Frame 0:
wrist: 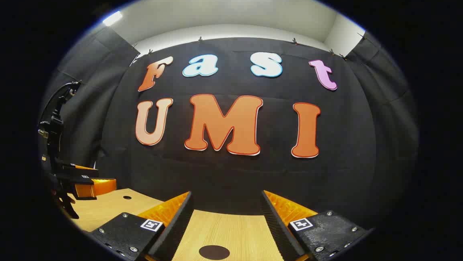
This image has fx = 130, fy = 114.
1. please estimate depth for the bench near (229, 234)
I'd say 32.1 cm.
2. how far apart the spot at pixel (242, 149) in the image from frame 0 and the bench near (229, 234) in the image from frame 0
Roughly 40.7 cm in a straight line.
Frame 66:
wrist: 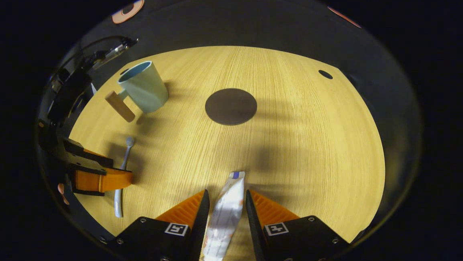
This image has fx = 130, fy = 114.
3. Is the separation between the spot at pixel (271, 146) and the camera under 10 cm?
No.
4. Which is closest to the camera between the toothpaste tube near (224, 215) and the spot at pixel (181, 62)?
The toothpaste tube near (224, 215), by the look of it.
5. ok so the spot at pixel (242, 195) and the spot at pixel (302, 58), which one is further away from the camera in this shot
The spot at pixel (302, 58).
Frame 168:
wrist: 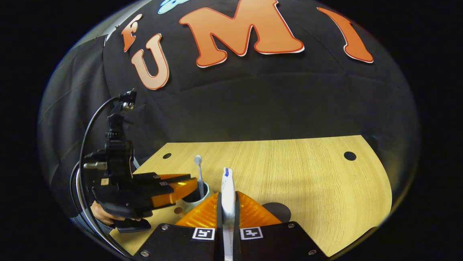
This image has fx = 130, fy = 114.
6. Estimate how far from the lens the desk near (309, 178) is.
Close to 28.4 cm.
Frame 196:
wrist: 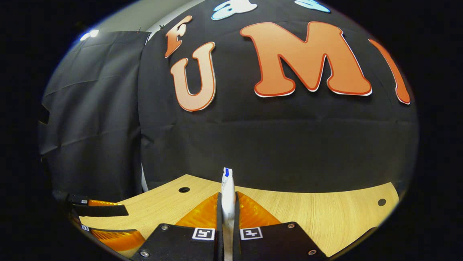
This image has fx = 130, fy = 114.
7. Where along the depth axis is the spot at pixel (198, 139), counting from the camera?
About 52.3 cm.
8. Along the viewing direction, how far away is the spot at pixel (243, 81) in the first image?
Somewhere near 62.2 cm.
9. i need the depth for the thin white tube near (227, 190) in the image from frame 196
I'd estimate 12.0 cm.
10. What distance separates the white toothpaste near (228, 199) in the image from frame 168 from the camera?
It's 10.6 cm away.
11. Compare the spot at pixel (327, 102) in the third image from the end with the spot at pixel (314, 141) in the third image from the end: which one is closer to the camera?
Pretty sure it's the spot at pixel (314, 141) in the third image from the end.
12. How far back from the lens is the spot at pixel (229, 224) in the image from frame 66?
10.1 cm or so.
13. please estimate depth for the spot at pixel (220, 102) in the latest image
42.4 cm.
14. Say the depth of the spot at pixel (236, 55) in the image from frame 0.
About 68.2 cm from the camera.
